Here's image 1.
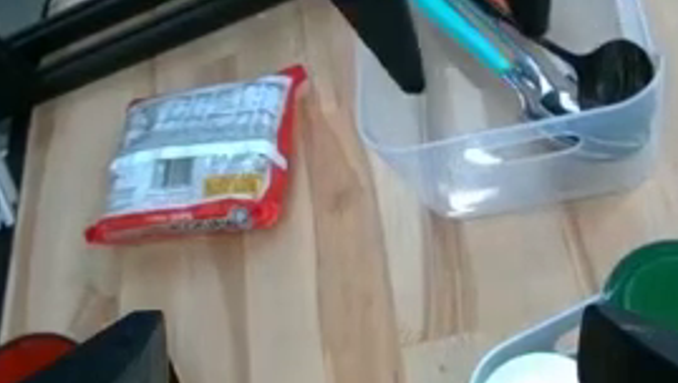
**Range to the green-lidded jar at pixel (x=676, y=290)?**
~0.264 meters

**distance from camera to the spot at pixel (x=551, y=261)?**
~0.409 meters

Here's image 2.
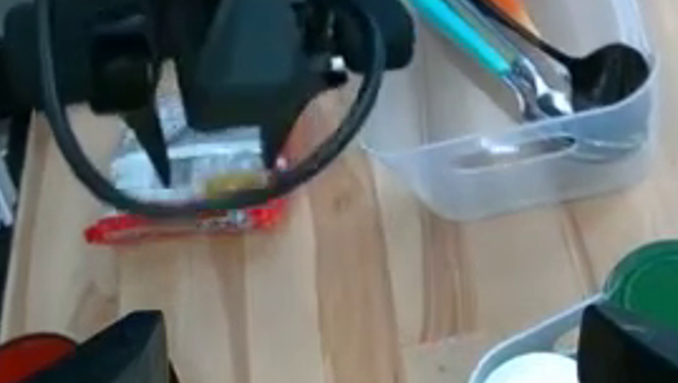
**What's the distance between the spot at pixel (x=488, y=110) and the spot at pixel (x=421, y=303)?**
~0.121 meters

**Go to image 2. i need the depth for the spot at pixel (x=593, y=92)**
~0.417 meters

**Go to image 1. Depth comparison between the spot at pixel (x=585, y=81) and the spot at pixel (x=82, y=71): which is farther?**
the spot at pixel (x=82, y=71)

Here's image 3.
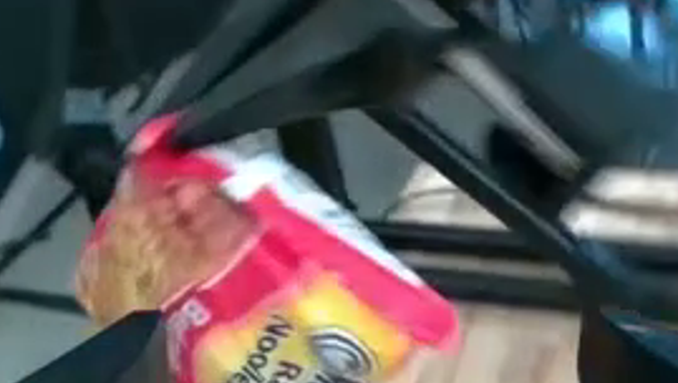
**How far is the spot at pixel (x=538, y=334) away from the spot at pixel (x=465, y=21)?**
~0.419 meters

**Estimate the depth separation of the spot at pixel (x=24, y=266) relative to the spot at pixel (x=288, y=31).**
~2.235 meters

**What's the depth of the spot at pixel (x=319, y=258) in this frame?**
~0.216 meters

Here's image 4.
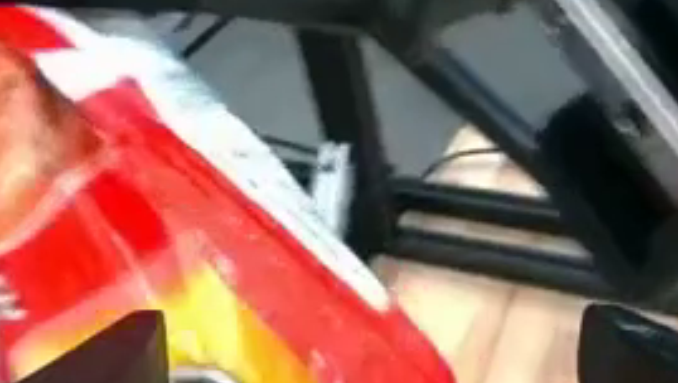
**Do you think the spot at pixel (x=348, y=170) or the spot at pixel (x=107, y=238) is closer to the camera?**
the spot at pixel (x=107, y=238)

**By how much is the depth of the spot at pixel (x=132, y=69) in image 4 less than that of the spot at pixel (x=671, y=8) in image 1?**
0.339 meters

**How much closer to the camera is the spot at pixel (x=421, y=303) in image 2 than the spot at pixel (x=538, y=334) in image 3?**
0.182 meters

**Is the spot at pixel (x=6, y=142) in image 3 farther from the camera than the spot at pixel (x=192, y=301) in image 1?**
yes

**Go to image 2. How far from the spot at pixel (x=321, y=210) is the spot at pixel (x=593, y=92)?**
~0.165 meters

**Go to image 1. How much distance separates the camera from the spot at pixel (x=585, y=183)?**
~0.408 meters

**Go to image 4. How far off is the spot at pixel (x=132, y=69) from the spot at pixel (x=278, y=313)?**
~0.042 meters

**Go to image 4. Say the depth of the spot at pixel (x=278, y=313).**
~0.105 meters

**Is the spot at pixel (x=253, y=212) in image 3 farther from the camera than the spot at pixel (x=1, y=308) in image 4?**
yes

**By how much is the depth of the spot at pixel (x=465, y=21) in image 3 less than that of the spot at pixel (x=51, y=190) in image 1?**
0.356 meters

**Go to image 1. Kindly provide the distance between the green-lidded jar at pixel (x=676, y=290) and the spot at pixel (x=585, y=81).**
~0.168 meters

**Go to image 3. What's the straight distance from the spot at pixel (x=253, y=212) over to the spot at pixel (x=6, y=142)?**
~2.820 meters

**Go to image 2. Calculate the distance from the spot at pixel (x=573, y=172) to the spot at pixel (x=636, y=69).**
~0.058 meters

